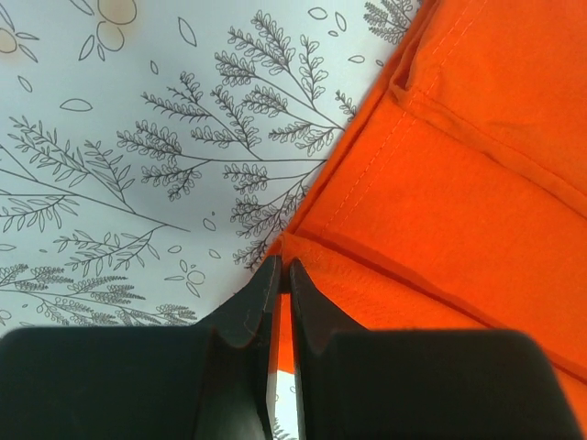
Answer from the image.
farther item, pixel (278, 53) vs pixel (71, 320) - Pixel (71, 320)
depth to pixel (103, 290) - 17.2 cm
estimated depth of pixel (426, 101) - 13.5 cm
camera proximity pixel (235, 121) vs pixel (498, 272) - Pixel (235, 121)
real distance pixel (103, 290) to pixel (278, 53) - 13.4 cm
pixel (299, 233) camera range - 16.3 cm
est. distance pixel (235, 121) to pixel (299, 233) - 5.6 cm
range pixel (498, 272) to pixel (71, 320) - 21.6 cm
